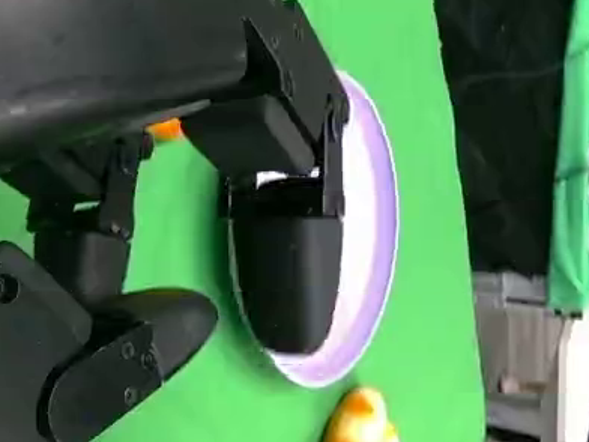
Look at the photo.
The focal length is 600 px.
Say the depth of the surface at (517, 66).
92.1 cm
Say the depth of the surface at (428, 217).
60.0 cm
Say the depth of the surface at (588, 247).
100.1 cm
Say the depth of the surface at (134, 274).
26.2 cm
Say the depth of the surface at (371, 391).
44.8 cm
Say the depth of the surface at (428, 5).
57.6 cm
